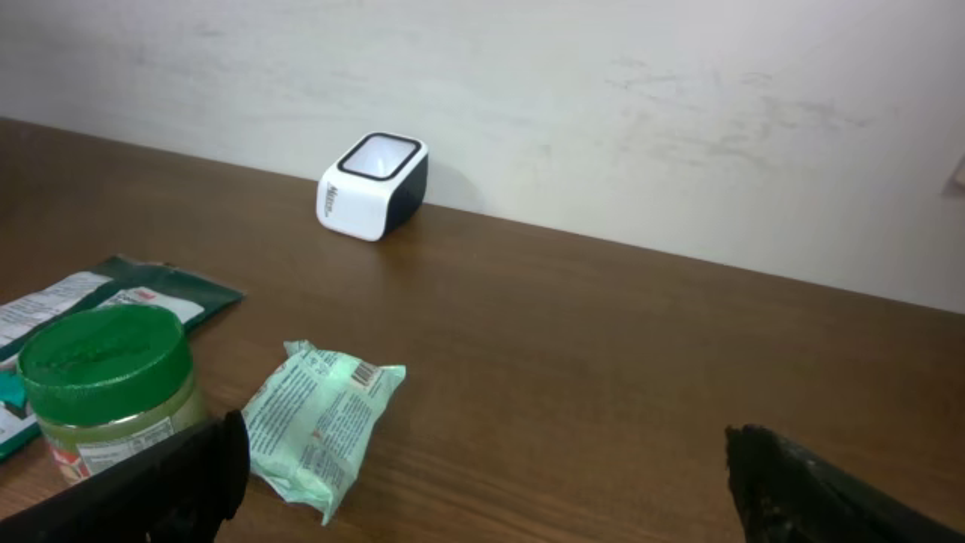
Would the green lid at pixel x=106, y=362 remain out ahead of the end effector after it moves 24 centimetres forward? no
Figure out the distance from the fingertips to the pale green wipes packet at pixel x=312, y=412. The distance from the fingertips to the pale green wipes packet at pixel x=312, y=412 is 20.0 centimetres.
In image terms, is the green lid at pixel x=106, y=362 left of the end effector? yes
